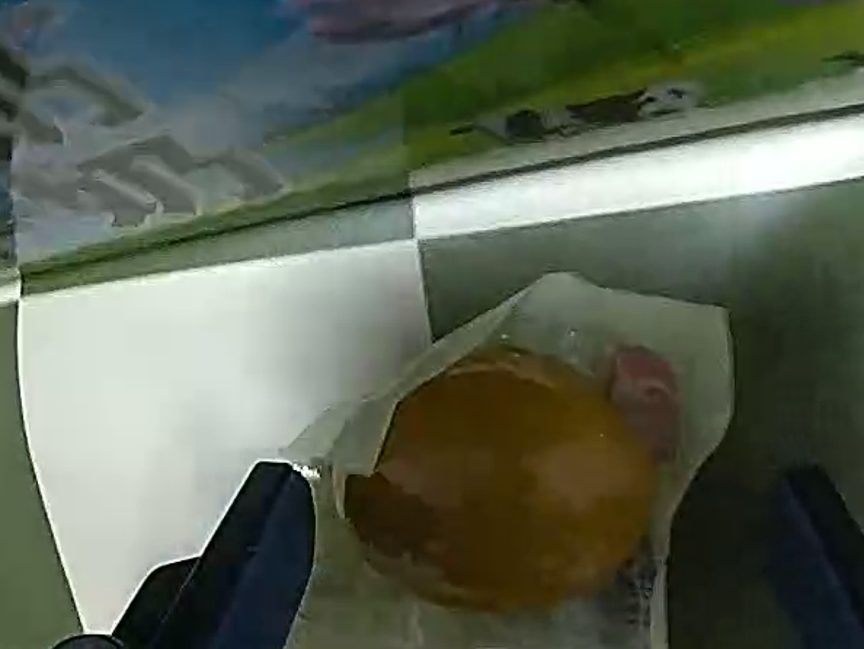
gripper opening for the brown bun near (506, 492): 0.04 m.
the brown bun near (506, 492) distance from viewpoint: 0.11 m.
